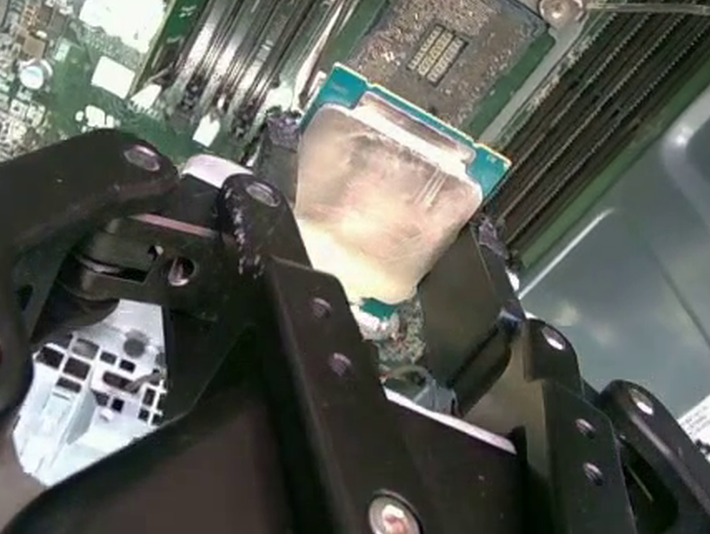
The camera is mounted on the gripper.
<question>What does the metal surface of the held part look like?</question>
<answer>It is shiny and smooth with some scratches and smudges.</answer>
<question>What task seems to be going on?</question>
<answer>Installing or removing a computer processor</answer>
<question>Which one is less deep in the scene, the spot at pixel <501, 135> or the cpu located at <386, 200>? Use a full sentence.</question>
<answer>Measured from the camera, the closer of the spot at pixel <501, 135> and the cpu located at <386, 200> is the cpu located at <386, 200>.</answer>
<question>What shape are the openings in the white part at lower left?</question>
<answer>Most of them are small squares or rectangles.</answer>
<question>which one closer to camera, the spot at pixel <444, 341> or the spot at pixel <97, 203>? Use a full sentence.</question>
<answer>Of the spot at pixel <444, 341> and the spot at pixel <97, 203>, nearest the camera position is the spot at pixel <97, 203>.</answer>
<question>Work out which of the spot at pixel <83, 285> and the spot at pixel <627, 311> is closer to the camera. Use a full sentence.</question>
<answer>Of the spot at pixel <83, 285> and the spot at pixel <627, 311>, nearest the camera position is the spot at pixel <83, 285>.</answer>
